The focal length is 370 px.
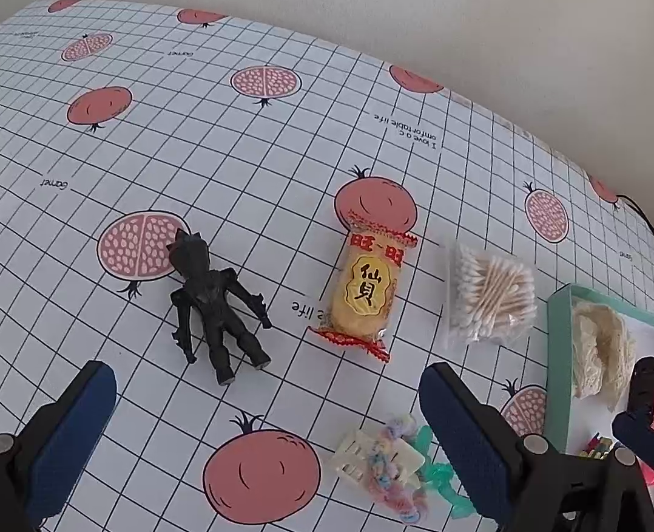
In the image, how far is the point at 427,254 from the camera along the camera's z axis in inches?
11.22

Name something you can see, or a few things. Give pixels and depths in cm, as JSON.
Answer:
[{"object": "yellow rice-cracker packet", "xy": [366, 296], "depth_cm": 23.1}, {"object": "teal-rimmed white tray", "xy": [556, 359], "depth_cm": 26.7}]

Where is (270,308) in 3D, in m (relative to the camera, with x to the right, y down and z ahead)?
(-0.037, 0.028, 0.243)

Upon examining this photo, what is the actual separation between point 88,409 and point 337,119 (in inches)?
12.58

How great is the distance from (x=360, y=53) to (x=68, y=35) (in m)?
0.396

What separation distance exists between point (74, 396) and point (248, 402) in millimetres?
152

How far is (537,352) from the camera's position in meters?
0.268

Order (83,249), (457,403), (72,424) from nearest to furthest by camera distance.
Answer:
(72,424) < (457,403) < (83,249)

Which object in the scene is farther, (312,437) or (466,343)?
(466,343)

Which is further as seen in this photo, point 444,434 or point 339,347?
point 339,347

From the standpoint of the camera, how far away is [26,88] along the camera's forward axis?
0.959 feet

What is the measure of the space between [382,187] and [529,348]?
0.182 metres

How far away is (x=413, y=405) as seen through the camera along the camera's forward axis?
0.763 ft

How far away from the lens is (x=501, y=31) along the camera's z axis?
0.362 metres

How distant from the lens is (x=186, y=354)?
0.701 ft

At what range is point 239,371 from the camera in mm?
221

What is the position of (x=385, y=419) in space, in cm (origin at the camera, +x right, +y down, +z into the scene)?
(4.0, 9.8, 22.5)

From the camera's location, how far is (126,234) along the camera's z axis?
0.244 m
